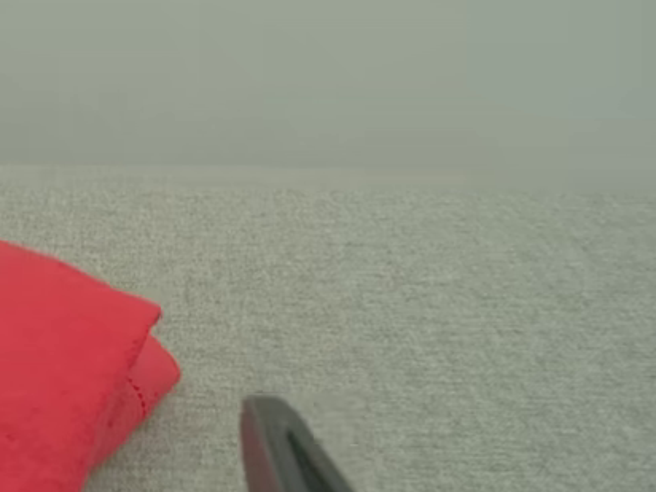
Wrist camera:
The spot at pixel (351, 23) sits 0.586 m from the camera.
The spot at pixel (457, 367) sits 0.227 m from the camera.
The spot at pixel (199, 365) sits 0.205 m from the camera.
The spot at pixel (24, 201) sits 0.270 m from the camera.
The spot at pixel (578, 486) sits 0.198 m from the camera.
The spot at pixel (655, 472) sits 0.208 m from the camera.
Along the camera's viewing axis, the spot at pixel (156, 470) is 0.172 m out.
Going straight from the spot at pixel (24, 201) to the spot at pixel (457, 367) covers 0.152 m.
